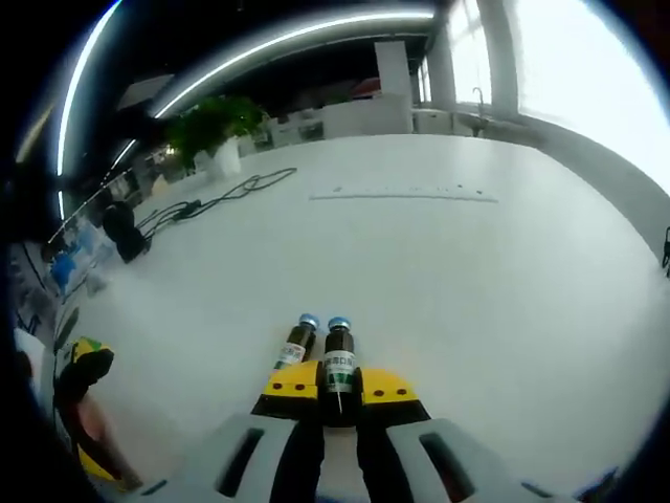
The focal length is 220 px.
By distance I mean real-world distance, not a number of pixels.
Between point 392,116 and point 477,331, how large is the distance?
112.9 centimetres

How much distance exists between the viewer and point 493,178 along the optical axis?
1.103 feet

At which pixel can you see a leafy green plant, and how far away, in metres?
(209, 126), 0.488 metres

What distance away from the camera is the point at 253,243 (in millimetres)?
267

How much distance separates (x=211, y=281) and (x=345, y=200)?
0.214 meters

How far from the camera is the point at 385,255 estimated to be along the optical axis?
0.211 meters

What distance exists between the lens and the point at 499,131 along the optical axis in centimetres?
101.5

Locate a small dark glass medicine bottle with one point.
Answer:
(338, 358)

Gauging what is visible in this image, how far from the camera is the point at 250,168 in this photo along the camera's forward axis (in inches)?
26.29

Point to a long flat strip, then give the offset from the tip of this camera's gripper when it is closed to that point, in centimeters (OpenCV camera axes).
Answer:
[404, 193], offset (7.5, -15.1, 18.5)

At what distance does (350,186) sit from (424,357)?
0.301 meters

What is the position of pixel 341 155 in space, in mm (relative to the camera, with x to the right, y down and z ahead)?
(-12, -276, 554)

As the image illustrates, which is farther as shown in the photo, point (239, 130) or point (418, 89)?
point (418, 89)

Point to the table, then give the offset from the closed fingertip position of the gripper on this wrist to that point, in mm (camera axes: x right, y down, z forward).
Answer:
[440,252], offset (80, -61, 75)

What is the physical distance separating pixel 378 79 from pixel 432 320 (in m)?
4.680

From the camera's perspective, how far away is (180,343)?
155 millimetres

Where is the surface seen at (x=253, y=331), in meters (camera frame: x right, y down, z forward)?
(-0.075, 0.060, 0.161)

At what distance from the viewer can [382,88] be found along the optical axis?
3.295 meters

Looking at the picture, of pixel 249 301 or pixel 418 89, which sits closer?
pixel 249 301

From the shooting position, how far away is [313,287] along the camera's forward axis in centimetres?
19.2

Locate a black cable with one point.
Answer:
(215, 199)

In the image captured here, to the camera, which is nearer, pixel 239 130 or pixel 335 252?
pixel 335 252
